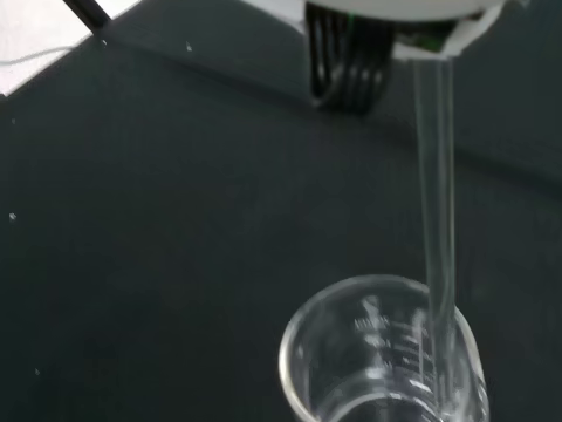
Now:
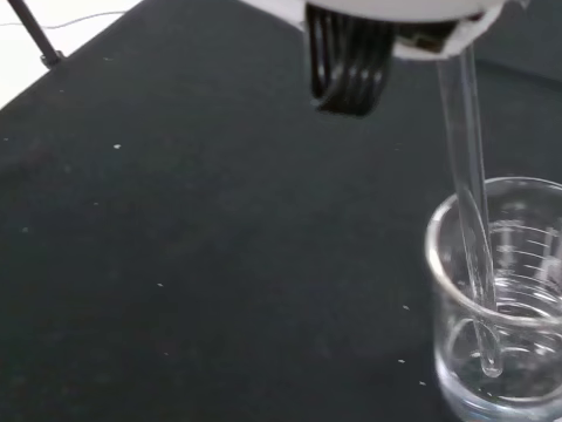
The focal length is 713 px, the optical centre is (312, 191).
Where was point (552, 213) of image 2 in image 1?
[418, 312]
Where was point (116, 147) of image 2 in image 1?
[13, 216]
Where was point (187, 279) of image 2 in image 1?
[71, 364]
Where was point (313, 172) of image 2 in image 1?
[213, 246]
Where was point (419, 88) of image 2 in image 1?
[327, 156]
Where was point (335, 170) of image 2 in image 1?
[235, 243]
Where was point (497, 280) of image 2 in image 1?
[376, 374]
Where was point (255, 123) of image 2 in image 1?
[160, 192]
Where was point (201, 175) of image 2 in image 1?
[98, 248]
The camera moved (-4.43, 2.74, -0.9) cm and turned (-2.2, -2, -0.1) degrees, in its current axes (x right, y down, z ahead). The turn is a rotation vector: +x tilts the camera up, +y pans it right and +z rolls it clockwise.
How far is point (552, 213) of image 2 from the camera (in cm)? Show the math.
In image 1: (418, 312)
Lens distortion: small
Without the rotation = (418, 312) rotated by (2.2, 2, 0.1) degrees = (443, 285)
Disparity in x = 443 − 552 = -109 px
Pixels from centre = 443 − 312 = 131 px
Depth = (focal length × move right − pixels from centre × move ahead) ÷ disparity = (713 × (-4.43) − 131 × (-0.9)) ÷ (-109) = (-3158.59 − (-117.9)) ÷ (-109) = -3040.69 ÷ (-109) = 27.9 cm
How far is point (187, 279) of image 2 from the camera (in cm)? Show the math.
In image 1: (71, 364)
Lens distortion: small
Without the rotation = (71, 364) rotated by (2.2, 2, 0.1) degrees = (100, 333)
Disparity in x = 100 − 187 = -87 px
Pixels from centre = 100 − 312 = -212 px
Depth = (focal length × move right − pixels from centre × move ahead) ÷ disparity = (713 × (-4.43) − (-212) × (-0.9)) ÷ (-87) = (-3158.59 − 190.8) ÷ (-87) = -3349.39 ÷ (-87) = 38.5 cm
